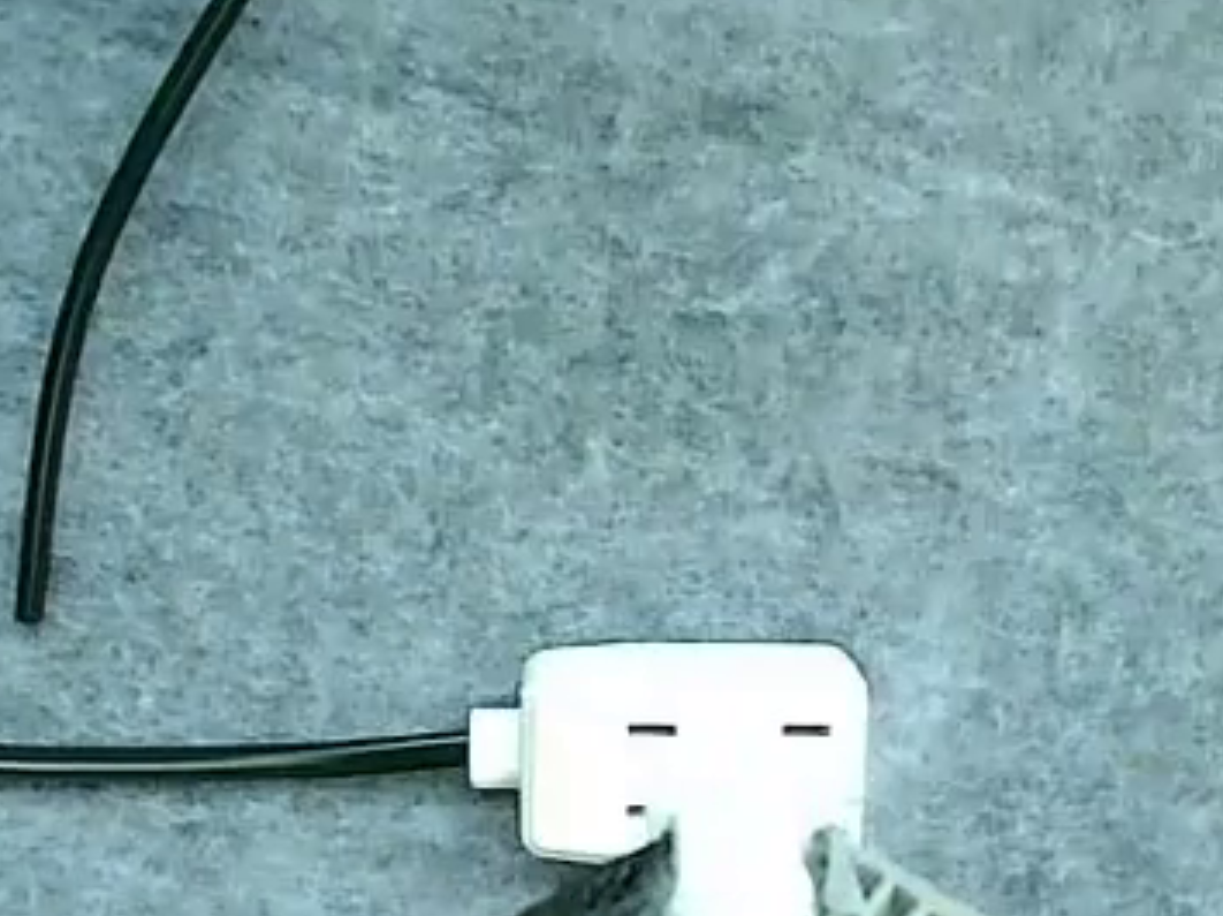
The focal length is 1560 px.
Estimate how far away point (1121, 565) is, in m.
0.25
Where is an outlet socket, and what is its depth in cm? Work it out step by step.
Location: (689, 737)
Edge pixels: (471, 753), (865, 753)
Apparent size = 865 - 471 = 394 px
Real size ≈ 5.6 cm
Depth = focal length · real size / apparent size = 1560 · 5.6 / 394 = 22.2 cm
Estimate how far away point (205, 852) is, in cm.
22.8
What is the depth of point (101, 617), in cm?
21.8
